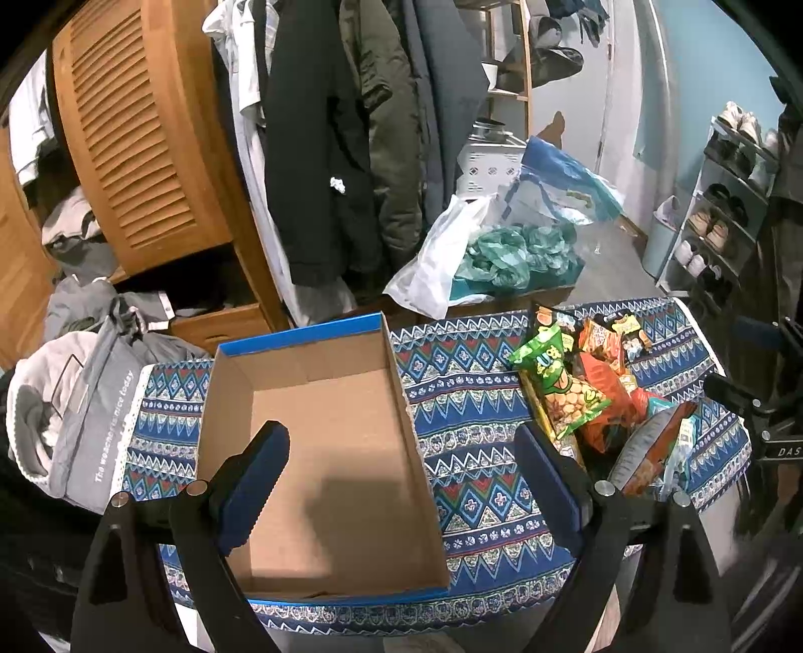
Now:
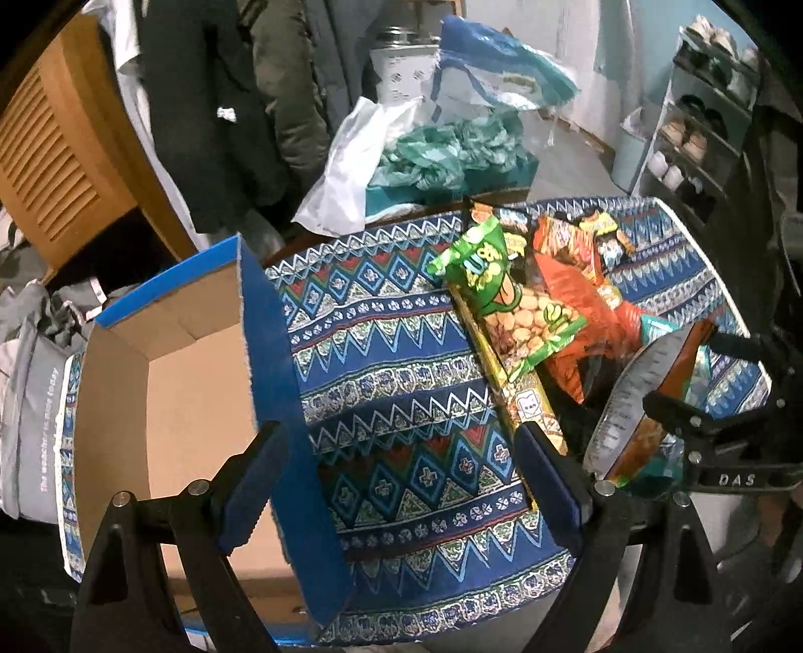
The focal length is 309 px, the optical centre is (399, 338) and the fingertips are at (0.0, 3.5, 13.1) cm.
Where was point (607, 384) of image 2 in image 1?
[620, 444]
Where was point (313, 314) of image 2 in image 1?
[418, 379]
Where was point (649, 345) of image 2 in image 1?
[650, 418]
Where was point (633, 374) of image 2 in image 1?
[637, 436]
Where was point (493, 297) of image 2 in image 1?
[554, 383]
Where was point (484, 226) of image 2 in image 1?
[550, 330]
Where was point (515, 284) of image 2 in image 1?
[569, 375]
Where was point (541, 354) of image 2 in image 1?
[579, 422]
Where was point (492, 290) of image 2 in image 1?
[554, 378]
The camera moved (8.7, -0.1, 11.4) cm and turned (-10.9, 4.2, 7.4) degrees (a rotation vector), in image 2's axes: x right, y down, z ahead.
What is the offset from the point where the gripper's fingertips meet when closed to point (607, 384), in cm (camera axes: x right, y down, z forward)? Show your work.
Match in image 1: (620, 444)
Lens distortion: too large to triangulate
Estimated depth ≈ 19.3 cm
Right of the camera ≈ 15.7 cm
Down from the camera ≈ 3.5 cm
Offset = (right, down, depth) - fingertips = (15.7, 3.5, 19.3) - (0.0, 3.5, 13.1) = (15.7, 0.0, 6.2) cm
Would closing now pinch that exact spot? no
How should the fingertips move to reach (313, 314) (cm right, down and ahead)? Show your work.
Match in image 1: (418, 379)
Lens distortion: small
With the camera's turn undone = (418, 379) rotated by (10.9, -4.2, -7.4) degrees = (397, 319)
Shift in x = 397 - 313 = 84 px
Pixels from centre = 397 - 399 = -2 px
Depth = (focal length · move right - pixels from centre · move ahead) / shift = (309 · 8.7 - (-2) · 11.4) / 84 = (2688.3 - (-22.8)) / 84 = 2711.1 / 84 = 32.3 cm
Right of the camera ≈ -9.3 cm
Down from the camera ≈ -2.6 cm
Offset = (right, down, depth) - fingertips = (-9.3, -2.6, 32.3) - (0.0, 3.5, 13.1) = (-9.3, -6.1, 19.2) cm
Would closing now pinch that exact spot? no
